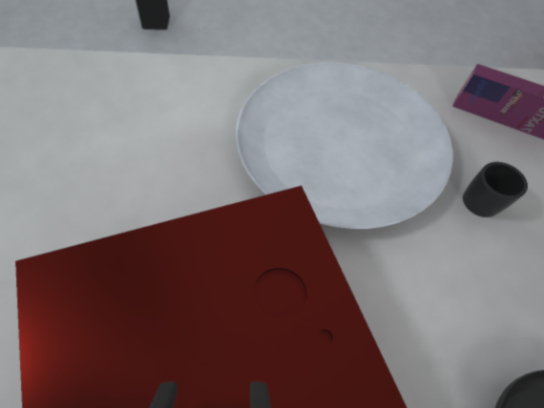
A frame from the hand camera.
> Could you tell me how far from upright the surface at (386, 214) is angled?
Roughly 66°.
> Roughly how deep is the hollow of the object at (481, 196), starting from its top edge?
Roughly 0.03 m.
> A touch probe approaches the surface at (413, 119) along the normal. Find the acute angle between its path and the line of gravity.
Roughly 22°.
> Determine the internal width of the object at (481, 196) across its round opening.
Roughly 0.03 m.
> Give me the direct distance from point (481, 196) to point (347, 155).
Roughly 0.12 m.
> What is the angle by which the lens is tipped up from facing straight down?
Roughly 32°.
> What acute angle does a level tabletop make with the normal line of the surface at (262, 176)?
Roughly 65°.
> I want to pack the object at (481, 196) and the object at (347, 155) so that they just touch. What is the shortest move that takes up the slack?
Roughly 0.02 m.
